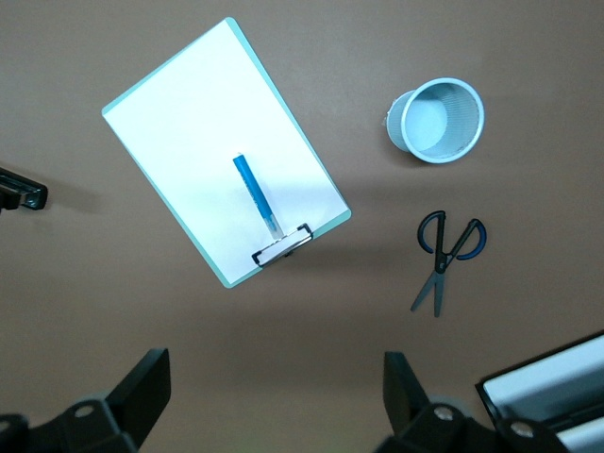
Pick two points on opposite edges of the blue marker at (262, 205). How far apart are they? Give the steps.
Real size: about 13.0 cm
Edge pixels: (237, 157), (280, 239)
Apparent size = sqrt((280 - 237)^2 + (239 - 157)^2) = 93 px
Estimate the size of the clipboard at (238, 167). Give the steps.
Real size: about 30.4 cm
Edge pixels: (165, 63), (294, 247)
Apparent size = sqrt((294 - 165)^2 + (247 - 63)^2) = 225 px
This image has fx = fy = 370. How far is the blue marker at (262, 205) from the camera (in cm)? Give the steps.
Depth = focal length * real size / apparent size = 370 * 13.0 / 93 = 51.7 cm
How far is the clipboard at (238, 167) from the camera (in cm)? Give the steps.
Depth = focal length * real size / apparent size = 370 * 30.4 / 225 = 50.0 cm
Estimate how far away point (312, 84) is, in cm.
48.2
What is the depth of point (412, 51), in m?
0.467
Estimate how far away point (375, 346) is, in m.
0.573
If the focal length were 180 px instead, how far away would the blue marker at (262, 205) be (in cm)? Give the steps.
Depth = focal length * real size / apparent size = 180 * 13.0 / 93 = 25.2 cm
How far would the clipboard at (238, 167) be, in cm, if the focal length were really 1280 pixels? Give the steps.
Depth = focal length * real size / apparent size = 1280 * 30.4 / 225 = 172.9 cm
